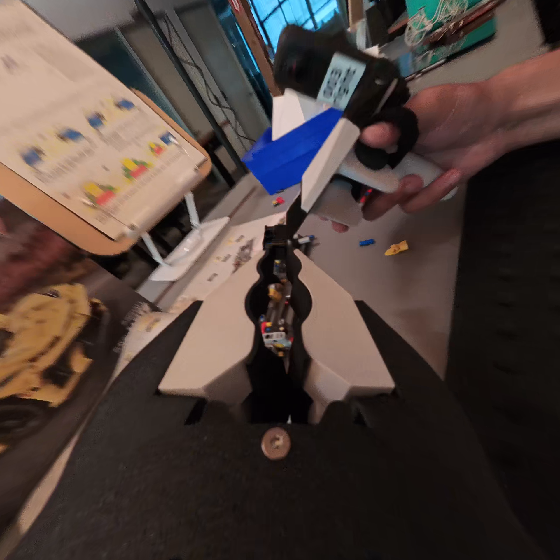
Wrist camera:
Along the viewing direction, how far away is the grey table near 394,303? Somewhere near 20.8 cm.
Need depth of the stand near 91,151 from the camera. About 44.1 cm from the camera.
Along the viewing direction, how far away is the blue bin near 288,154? The camera is 48.2 cm from the blue bin near 288,154.
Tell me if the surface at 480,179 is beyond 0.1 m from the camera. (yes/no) yes
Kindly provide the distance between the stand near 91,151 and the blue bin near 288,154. It's about 37.3 cm.
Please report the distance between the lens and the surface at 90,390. Roughly 35.0 cm.
